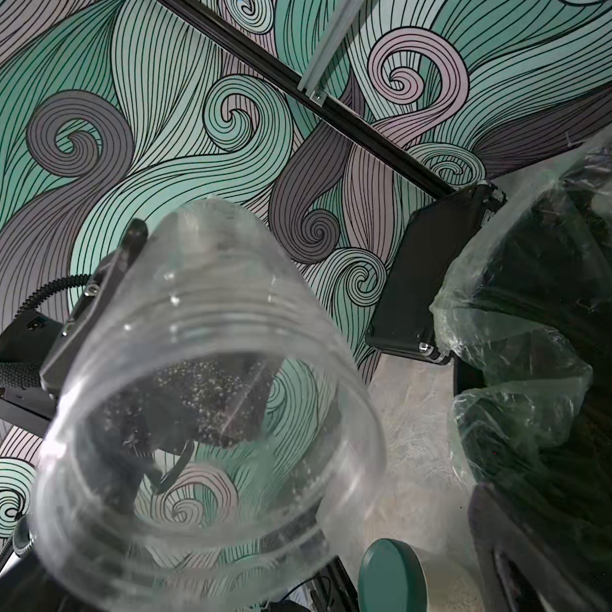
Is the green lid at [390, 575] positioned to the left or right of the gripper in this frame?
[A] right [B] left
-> A
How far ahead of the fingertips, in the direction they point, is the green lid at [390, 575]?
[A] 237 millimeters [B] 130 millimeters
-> B
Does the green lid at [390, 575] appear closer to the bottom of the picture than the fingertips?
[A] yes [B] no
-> A
